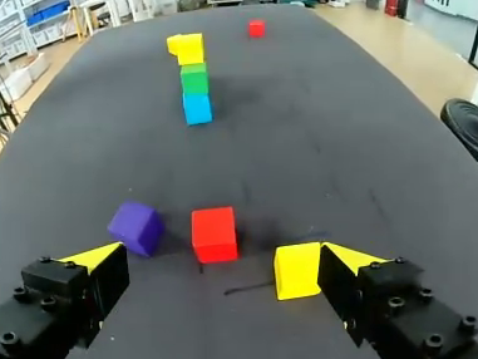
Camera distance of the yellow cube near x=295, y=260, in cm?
15 centimetres
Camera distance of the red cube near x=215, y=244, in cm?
17 centimetres
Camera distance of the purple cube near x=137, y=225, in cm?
18 centimetres
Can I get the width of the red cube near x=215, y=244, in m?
0.03 metres
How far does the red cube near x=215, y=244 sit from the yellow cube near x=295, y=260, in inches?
2 inches
